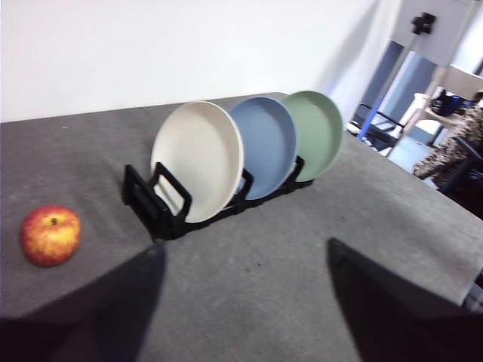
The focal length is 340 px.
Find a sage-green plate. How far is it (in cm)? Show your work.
Position in the image: (318, 132)
Endpoints: (309, 91), (322, 172)
Span in the image = √((322 − 309)² + (172 − 91)²) = 82 px
True span ≈ 18.5 cm
Distance = focal length × true span / span in the image = 340 × 18.5 / 82 = 76.7 cm
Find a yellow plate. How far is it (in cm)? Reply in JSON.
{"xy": [198, 160], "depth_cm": 59.1}
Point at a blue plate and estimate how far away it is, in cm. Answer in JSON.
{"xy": [266, 145], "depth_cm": 65.2}
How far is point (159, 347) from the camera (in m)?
0.408
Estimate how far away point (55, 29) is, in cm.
63.2
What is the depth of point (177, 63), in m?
0.849
